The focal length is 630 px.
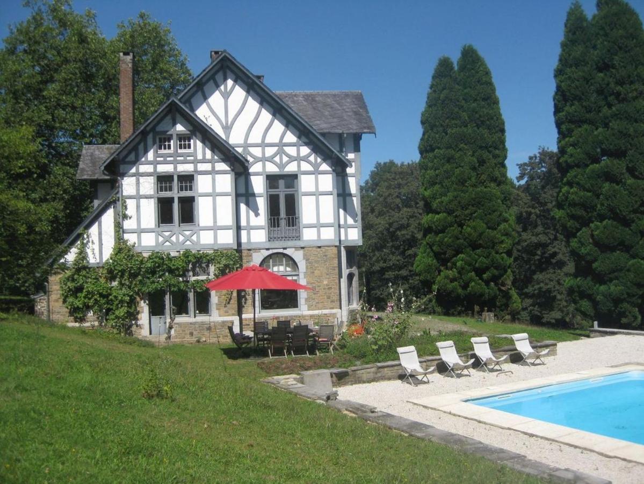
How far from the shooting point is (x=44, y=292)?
21.7 metres

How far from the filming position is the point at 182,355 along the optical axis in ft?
55.1

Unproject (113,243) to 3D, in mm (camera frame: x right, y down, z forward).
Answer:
(-7085, 64, 21562)

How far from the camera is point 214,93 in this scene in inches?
898

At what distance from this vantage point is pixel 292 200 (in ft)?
75.3

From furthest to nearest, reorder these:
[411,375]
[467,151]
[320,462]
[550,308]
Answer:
[550,308] → [467,151] → [411,375] → [320,462]

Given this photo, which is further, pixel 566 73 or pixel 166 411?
pixel 566 73

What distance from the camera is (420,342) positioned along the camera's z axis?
17.0m

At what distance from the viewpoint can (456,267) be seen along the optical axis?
98.1 feet

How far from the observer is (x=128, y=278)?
2108cm

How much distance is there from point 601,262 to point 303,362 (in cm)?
1579

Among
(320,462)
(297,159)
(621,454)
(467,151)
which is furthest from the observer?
(467,151)

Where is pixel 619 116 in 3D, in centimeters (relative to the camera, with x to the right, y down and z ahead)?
(1210, -509, 2584)

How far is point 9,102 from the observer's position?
31.3 meters

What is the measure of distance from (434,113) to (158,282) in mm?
16776

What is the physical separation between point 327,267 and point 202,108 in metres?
7.25

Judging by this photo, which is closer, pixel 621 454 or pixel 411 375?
pixel 621 454

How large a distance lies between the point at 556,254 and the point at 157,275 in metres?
26.4

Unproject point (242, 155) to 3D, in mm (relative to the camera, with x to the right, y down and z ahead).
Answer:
(-2705, -2933, 21578)

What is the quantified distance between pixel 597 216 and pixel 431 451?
21.0m

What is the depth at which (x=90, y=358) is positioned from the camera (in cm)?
1090

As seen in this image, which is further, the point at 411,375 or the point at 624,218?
the point at 624,218

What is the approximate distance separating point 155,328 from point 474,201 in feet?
53.2
